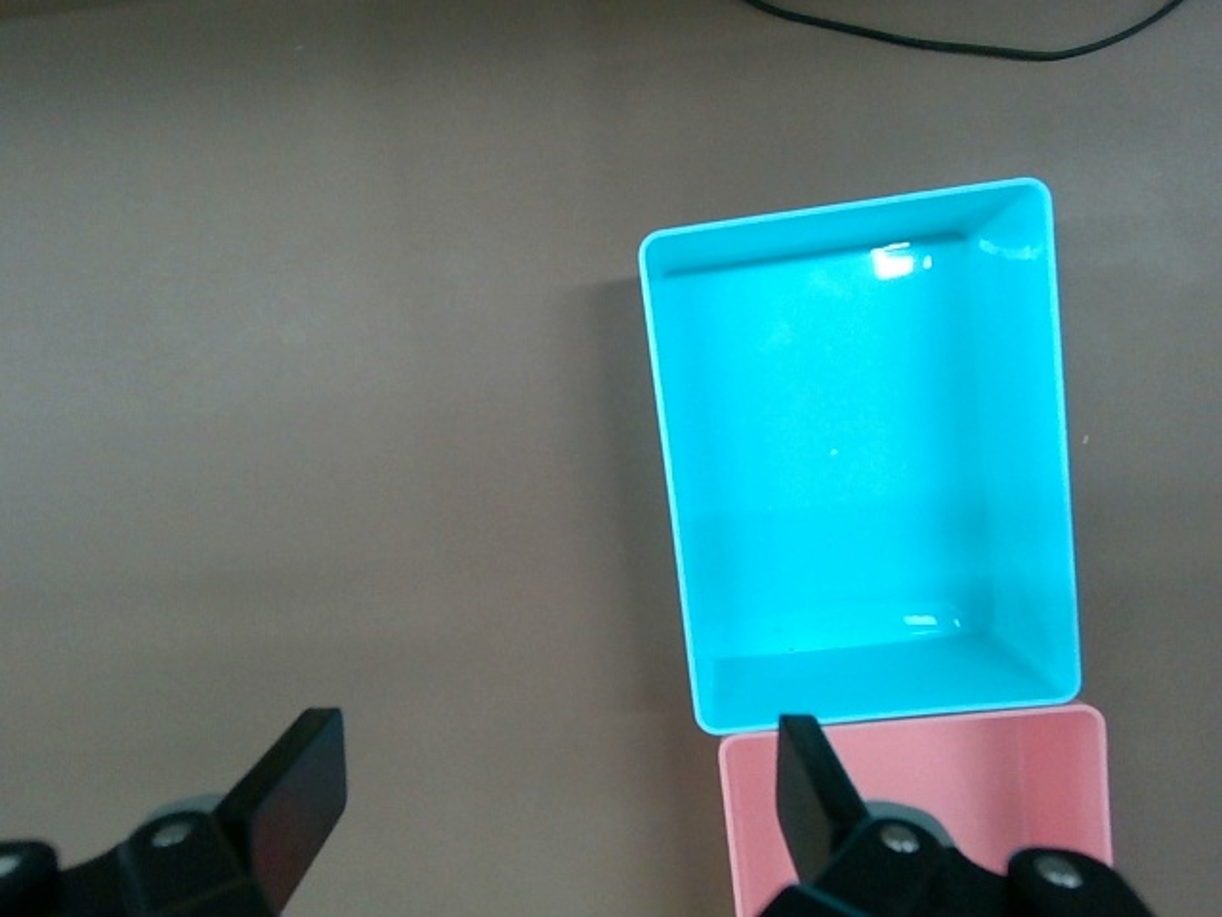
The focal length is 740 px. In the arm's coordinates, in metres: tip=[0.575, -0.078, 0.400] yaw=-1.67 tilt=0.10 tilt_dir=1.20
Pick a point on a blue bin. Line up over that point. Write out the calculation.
Blue bin: at (682, 518)
Spot straight below the gripper: (648, 492)
Offset right in the picture ≈ 0.025 m
Offset up in the picture ≈ -0.009 m
Picture right, in the arm's axes = (cos(yaw), sin(yaw)) = (cos(-1.67), sin(-1.67)) = (-0.099, -0.995)
Picture up, in the arm's axes = (-sin(yaw), cos(yaw)) = (0.995, -0.099)
Move = offset right · picture right + offset up · picture up = 0.025 · (-0.099, -0.995) + (-0.009) · (0.995, -0.099) = (-0.011, -0.024) m
New position = tip + move = (0.575, -0.078) + (-0.011, -0.024) = (0.564, -0.102) m
Distance to move = √((-0.011)² + (-0.024)²) = 0.026 m
Already lined up (within 0.02 m)? 0.026 ≥ 0.02, so no
